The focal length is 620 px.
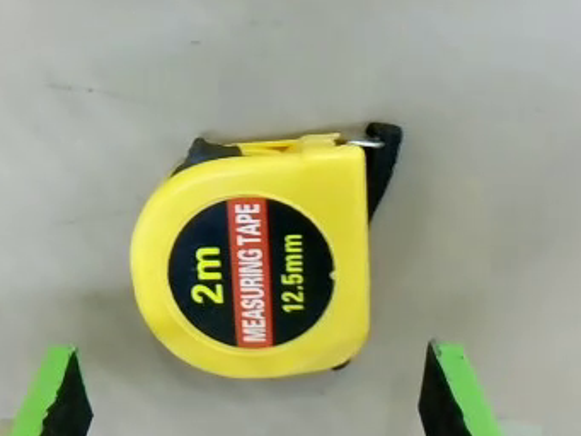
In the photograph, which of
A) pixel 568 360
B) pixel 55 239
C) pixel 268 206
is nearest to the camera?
pixel 268 206

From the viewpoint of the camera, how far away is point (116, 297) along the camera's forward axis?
171 millimetres

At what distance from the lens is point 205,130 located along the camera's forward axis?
0.509 ft

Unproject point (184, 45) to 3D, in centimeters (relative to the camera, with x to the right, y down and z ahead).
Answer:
(-2.6, -4.2, 14.7)

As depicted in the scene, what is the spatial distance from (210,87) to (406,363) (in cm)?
10.0

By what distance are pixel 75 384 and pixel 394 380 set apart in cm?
9.9

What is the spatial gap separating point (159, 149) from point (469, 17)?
87 millimetres

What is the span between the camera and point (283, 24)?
147mm

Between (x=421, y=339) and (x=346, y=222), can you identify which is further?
(x=421, y=339)

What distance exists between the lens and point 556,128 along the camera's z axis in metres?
0.161

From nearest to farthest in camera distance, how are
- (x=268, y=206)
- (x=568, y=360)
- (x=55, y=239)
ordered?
1. (x=268, y=206)
2. (x=55, y=239)
3. (x=568, y=360)

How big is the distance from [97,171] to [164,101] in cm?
2.6

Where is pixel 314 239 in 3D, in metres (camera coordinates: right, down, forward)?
(0.006, 0.005, 0.144)

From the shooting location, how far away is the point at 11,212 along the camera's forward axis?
0.525 feet

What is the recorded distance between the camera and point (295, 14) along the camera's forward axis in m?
0.146

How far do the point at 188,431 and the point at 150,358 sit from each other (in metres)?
0.030

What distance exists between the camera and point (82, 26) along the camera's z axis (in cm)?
14.4

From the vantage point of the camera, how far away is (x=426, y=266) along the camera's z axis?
0.566ft

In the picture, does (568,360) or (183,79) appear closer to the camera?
(183,79)

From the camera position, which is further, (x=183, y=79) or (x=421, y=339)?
(x=421, y=339)

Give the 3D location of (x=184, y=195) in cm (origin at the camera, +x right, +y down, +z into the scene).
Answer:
(-2.4, -0.5, 14.0)

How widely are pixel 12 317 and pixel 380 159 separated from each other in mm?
116

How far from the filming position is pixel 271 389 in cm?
18.4
